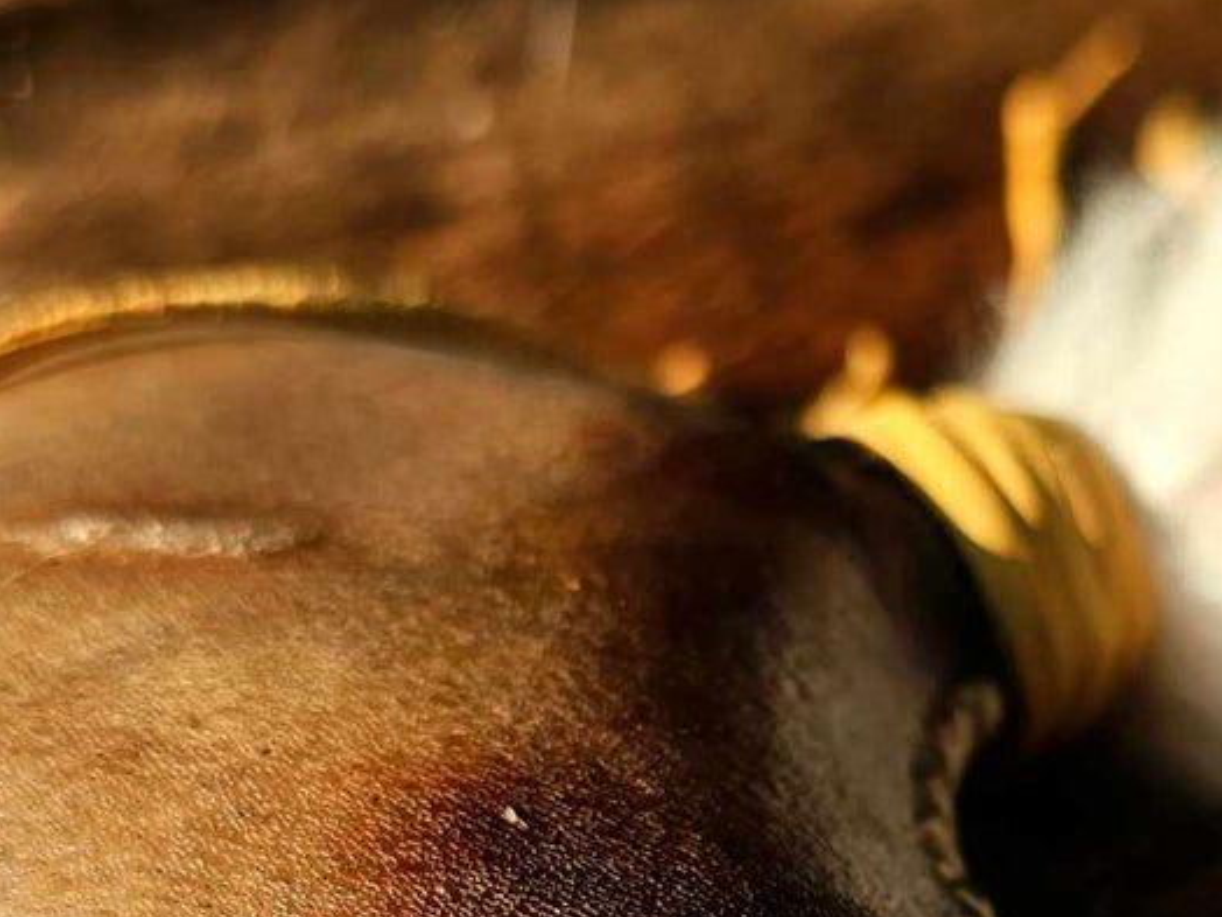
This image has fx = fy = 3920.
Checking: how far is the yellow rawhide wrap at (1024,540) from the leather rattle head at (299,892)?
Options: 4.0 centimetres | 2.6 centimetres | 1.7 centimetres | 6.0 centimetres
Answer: 6.0 centimetres
